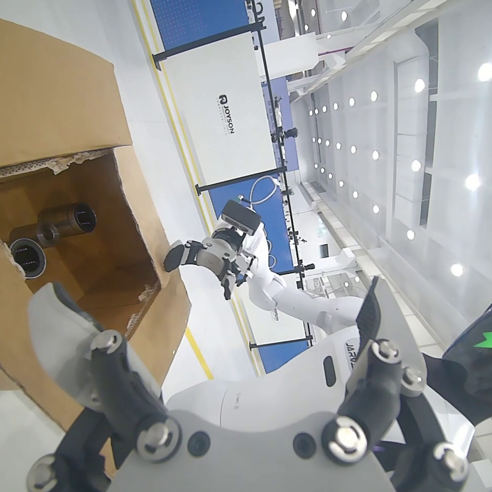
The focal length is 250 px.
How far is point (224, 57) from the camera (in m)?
2.396
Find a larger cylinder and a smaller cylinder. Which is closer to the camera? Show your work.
Larger cylinder: pixel (27, 256), depth ≈ 28.8 cm
Smaller cylinder: pixel (70, 219), depth ≈ 36.6 cm
Compare the depths: 28.8 < 36.6
Closer: larger cylinder
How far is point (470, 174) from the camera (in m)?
4.316
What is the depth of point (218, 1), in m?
2.154
